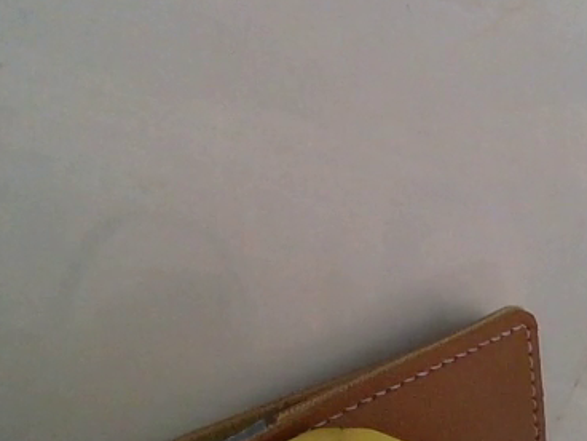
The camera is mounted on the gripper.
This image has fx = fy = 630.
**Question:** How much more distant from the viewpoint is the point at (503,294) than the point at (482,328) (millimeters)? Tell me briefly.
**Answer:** Something like 20 millimeters.

